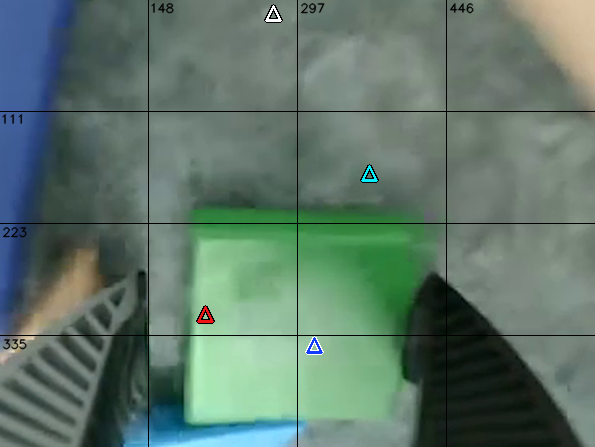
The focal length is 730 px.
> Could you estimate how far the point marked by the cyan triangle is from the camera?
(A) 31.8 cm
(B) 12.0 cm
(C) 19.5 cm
(B) 12.0 cm
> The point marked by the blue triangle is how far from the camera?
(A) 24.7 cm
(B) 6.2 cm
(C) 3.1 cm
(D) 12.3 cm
(D) 12.3 cm
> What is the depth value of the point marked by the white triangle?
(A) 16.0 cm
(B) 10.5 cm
(B) 10.5 cm
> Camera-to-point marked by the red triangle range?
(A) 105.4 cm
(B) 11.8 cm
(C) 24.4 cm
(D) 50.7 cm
(B) 11.8 cm
